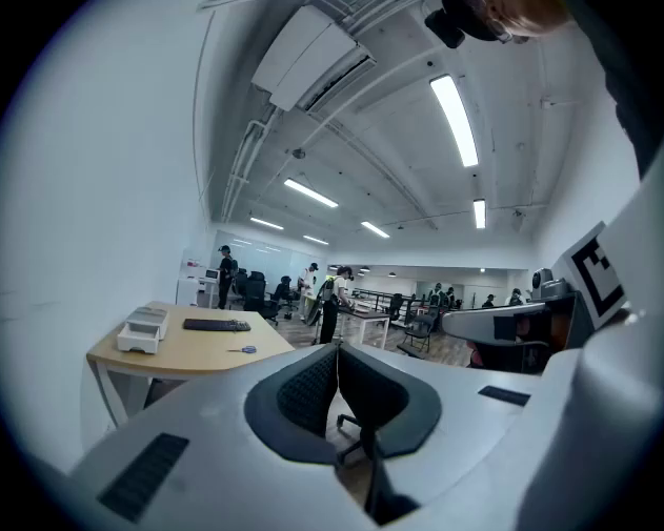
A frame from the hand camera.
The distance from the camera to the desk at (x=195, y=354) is 1.7 ft.
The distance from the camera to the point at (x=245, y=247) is 16.8 ft.
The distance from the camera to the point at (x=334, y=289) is 7.9 ft.
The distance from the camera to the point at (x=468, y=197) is 8.9 ft.
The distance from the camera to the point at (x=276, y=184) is 13.3 ft.
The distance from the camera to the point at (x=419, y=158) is 7.3 ft.
